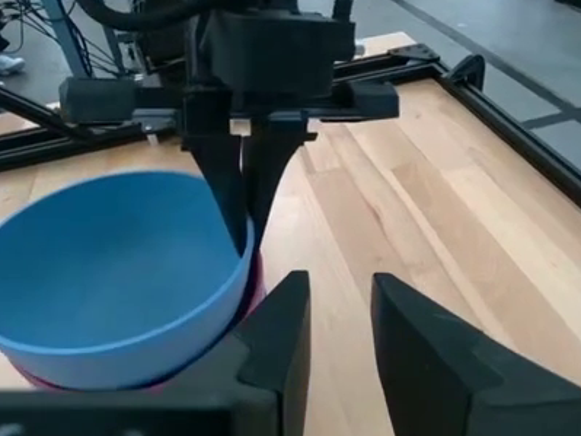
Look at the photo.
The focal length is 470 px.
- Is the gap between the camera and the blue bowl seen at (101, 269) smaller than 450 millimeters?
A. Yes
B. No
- A
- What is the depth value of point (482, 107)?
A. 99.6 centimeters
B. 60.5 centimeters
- B
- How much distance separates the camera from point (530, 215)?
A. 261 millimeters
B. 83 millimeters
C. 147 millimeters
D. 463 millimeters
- D
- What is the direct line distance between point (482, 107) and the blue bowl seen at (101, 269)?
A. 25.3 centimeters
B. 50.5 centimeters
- B
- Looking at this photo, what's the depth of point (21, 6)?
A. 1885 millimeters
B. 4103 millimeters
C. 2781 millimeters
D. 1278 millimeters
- A
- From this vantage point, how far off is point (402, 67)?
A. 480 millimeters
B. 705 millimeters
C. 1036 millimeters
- B
